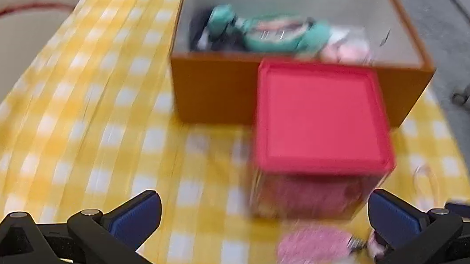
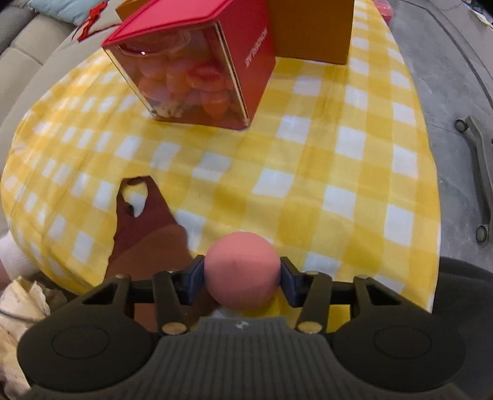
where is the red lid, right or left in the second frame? Left.
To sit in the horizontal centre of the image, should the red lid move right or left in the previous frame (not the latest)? Left.
